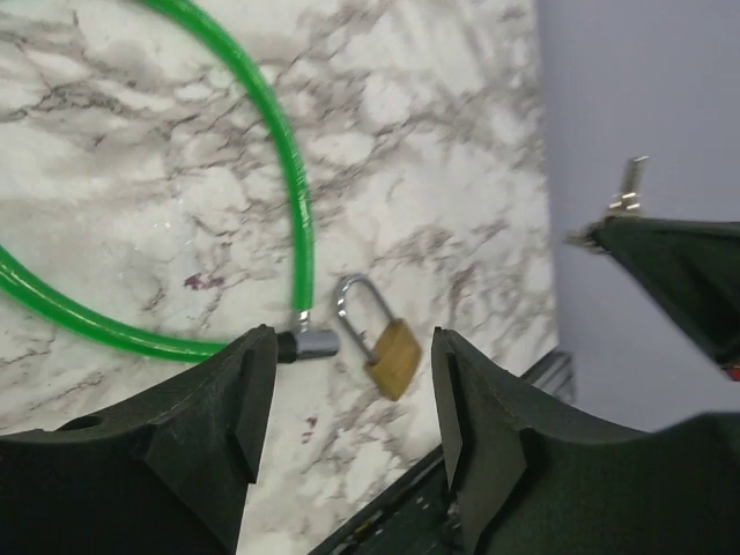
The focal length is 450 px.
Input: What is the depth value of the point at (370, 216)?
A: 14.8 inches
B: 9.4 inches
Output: A
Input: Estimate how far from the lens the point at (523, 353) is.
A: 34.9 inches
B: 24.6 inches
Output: B
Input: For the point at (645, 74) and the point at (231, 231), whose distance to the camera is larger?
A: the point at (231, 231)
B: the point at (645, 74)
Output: B
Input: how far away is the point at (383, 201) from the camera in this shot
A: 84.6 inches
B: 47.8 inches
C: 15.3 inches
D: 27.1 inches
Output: C
